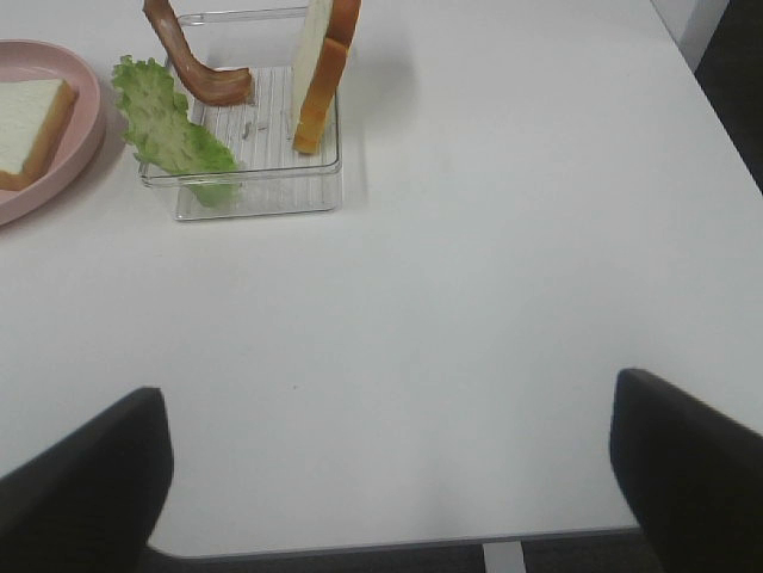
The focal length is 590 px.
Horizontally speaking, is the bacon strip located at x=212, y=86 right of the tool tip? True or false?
false

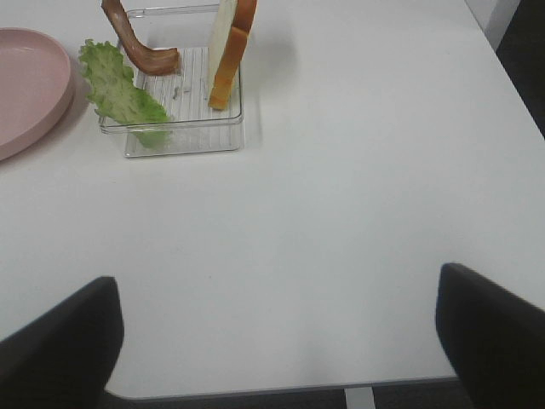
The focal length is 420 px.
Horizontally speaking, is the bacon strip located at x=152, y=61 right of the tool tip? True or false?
false

